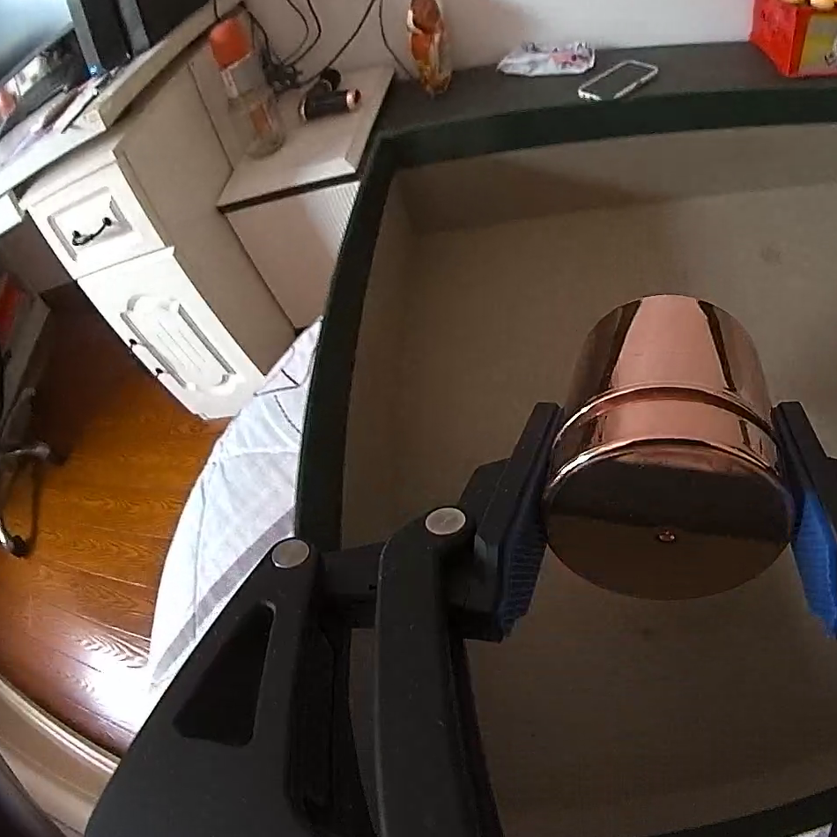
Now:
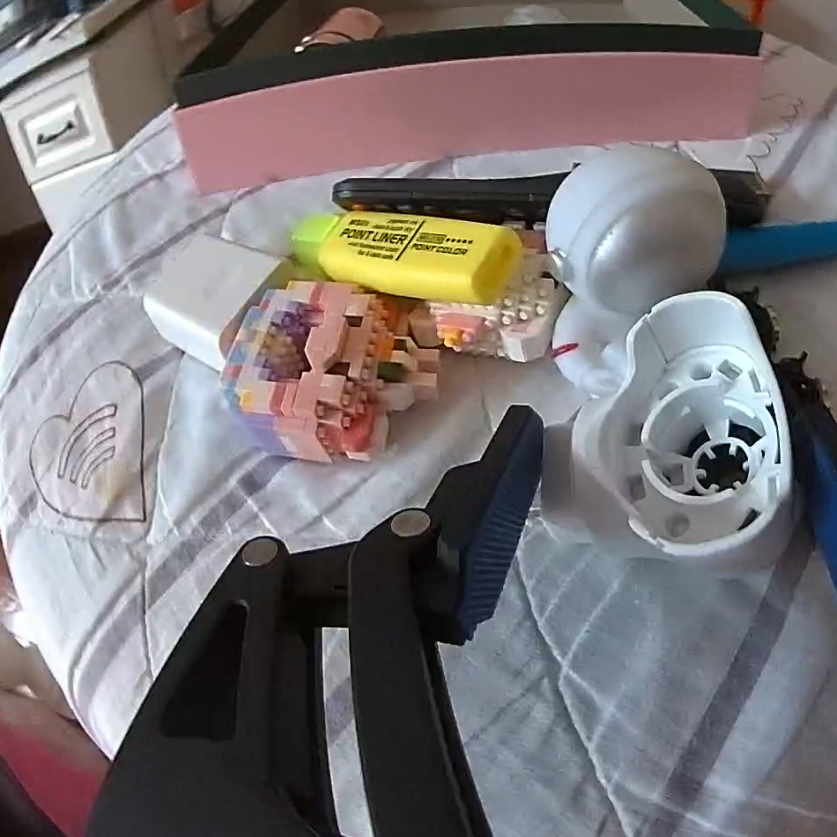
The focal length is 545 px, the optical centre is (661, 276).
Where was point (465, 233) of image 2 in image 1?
out of view
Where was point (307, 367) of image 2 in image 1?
out of view
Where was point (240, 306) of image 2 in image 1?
out of view
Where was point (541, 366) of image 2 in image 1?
out of view
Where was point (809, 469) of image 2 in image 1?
on the gripper
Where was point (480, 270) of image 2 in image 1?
out of view
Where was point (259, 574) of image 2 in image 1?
on the gripper
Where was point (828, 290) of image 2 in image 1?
out of view
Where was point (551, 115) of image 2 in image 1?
out of view
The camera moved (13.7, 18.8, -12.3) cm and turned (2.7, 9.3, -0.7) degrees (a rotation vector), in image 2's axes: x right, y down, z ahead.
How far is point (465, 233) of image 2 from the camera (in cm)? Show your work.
In image 1: out of view, so can't triangulate
Depth ~ 12.9 cm
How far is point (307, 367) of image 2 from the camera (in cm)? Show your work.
In image 1: out of view, so can't triangulate
Depth ~ 11.4 cm
